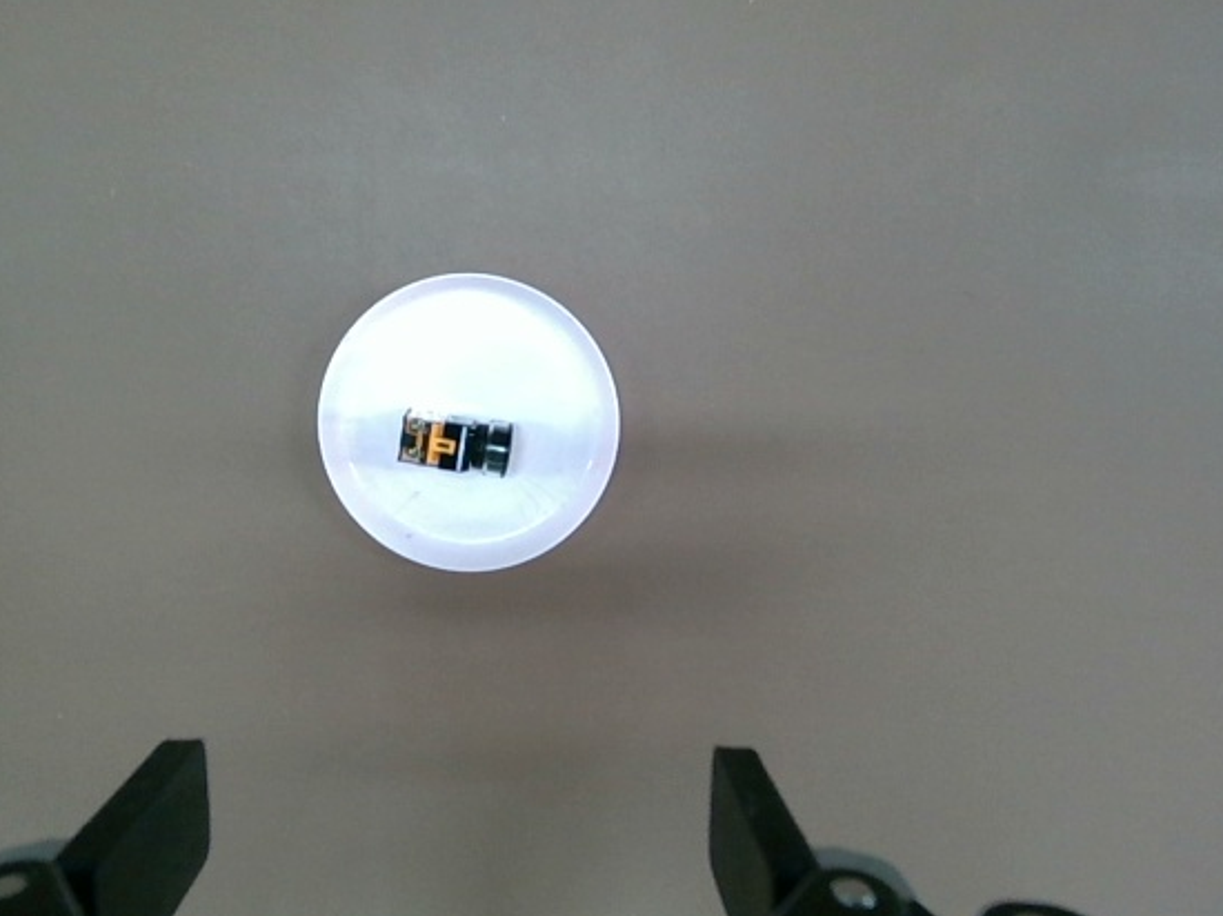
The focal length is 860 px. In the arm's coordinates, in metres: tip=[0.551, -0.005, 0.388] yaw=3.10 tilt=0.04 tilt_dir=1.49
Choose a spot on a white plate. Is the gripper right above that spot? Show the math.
White plate: pixel (461, 345)
Spot straight below the gripper: (501, 457)
Offset right in the picture ≈ -0.024 m
Offset up in the picture ≈ 0.068 m
Picture right, in the arm's axes = (cos(yaw), sin(yaw)) = (cos(3.10), sin(3.10)) = (-0.999, 0.042)
Picture up, in the arm's axes = (-sin(yaw), cos(yaw)) = (-0.042, -0.999)
Move = offset right × picture right + offset up × picture up = -0.024 × (-0.999, 0.042) + 0.068 × (-0.042, -0.999) = (0.021, -0.069) m
Target = tip + move = (0.551, -0.005) + (0.021, -0.069) = (0.572, -0.074) m
Distance to move = √(0.021² + (-0.069)²) = 0.072 m
Lined up (within 0.02 m)? 0.072 ≥ 0.02, so no
